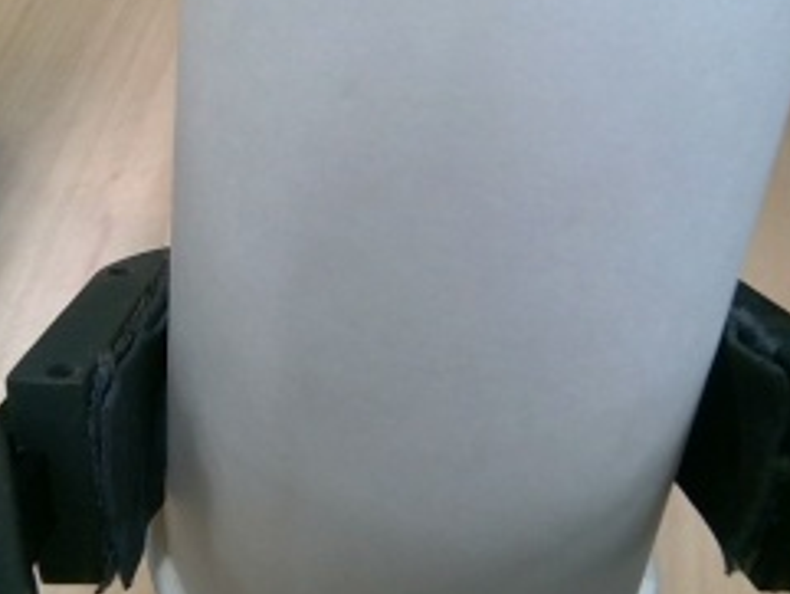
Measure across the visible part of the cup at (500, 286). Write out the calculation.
Actual span ≈ 5.3 cm
Edge pixels: (173, 274), (729, 296)
Apparent span = √((729 − 173)² + (296 − 274)²) = 556 px
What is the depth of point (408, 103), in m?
0.052
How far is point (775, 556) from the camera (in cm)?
7.2
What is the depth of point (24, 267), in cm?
18.5
